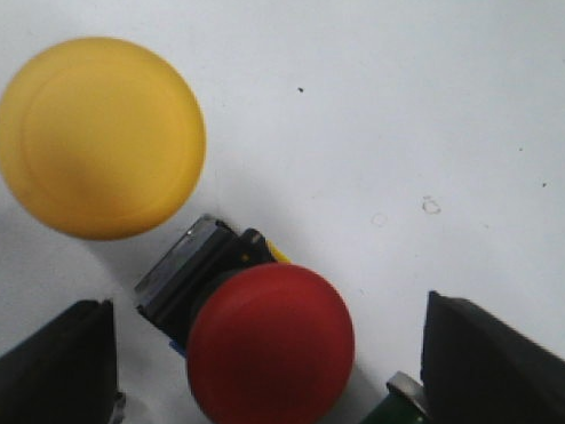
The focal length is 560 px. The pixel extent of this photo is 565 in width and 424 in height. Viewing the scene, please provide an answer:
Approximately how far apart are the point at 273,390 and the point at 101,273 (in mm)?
83

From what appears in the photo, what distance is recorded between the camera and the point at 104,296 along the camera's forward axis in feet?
0.59

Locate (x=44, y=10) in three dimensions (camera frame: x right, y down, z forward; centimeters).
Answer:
(-7.1, -6.0, 16.6)

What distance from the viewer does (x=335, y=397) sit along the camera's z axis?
0.13 metres

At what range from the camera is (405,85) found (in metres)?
0.21

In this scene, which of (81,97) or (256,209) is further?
(256,209)

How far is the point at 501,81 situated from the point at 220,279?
0.15m

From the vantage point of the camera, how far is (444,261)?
0.23 m

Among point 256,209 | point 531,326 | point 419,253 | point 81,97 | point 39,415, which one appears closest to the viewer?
point 39,415

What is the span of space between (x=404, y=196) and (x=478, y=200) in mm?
35

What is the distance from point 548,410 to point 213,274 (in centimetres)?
9.5

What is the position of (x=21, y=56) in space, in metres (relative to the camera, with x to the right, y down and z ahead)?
(-0.077, -0.046, 0.164)

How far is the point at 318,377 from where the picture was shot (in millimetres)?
124

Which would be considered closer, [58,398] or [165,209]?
[58,398]

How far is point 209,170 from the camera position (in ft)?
0.62

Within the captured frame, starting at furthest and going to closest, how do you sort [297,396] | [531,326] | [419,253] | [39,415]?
[531,326] > [419,253] > [297,396] > [39,415]

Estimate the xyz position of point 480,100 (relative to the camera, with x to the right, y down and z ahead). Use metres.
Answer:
(0.079, -0.045, 0.226)

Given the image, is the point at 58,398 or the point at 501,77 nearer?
the point at 58,398

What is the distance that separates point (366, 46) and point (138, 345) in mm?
132

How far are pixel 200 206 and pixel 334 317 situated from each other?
0.08 m

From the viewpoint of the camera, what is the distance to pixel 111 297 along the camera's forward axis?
18.0cm

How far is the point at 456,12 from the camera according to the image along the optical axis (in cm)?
21.8

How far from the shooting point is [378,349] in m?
0.22
